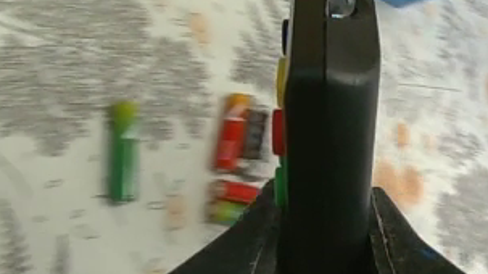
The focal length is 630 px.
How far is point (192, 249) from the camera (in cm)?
29.4
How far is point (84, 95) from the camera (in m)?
0.262
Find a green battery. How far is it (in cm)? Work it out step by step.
Location: (123, 174)
Opposite edges: (123, 102), (123, 200)
Span in the image = 200 - 102 = 98 px
Physical span ~ 4.1 cm
Depth = focal length * physical span / span in the image = 630 * 4.1 / 98 = 26.4 cm
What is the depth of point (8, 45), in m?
0.238
